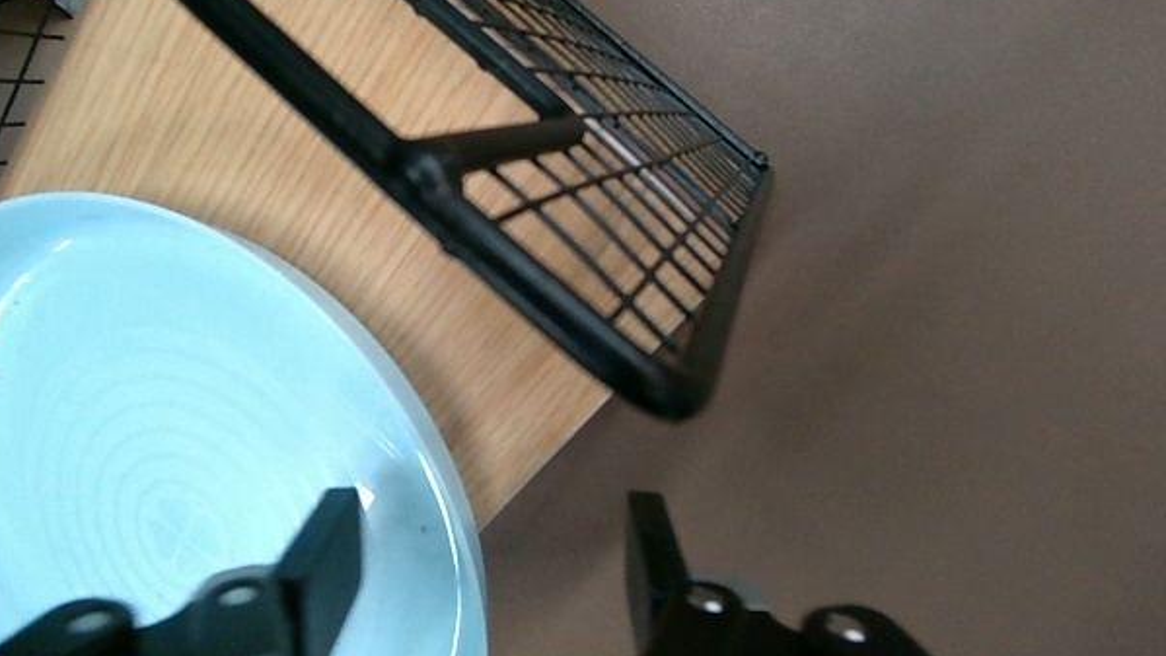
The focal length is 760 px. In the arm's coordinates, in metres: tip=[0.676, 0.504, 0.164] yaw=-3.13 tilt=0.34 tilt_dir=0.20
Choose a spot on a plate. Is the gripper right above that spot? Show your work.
Plate: pixel (146, 398)
Going straight down, the gripper lands at: (498, 530)
Offset right in the picture ≈ -0.093 m
Offset up in the picture ≈ 0.021 m
Picture right, in the arm's axes = (cos(yaw), sin(yaw)) = (cos(-3.13), sin(-3.13)) = (-1.000, -0.012)
Picture up, in the arm's axes = (-sin(yaw), cos(yaw)) = (0.012, -1.000)
Move = offset right × picture right + offset up × picture up = -0.093 × (-1.000, -0.012) + 0.021 × (0.012, -1.000) = (0.093, -0.020) m
Target = tip + move = (0.676, 0.504) + (0.093, -0.020) = (0.769, 0.484) m
Length of the move = √(0.093² + (-0.020)²) = 0.095 m
Lined up (within 0.02 m)? 0.095 ≥ 0.02, so no
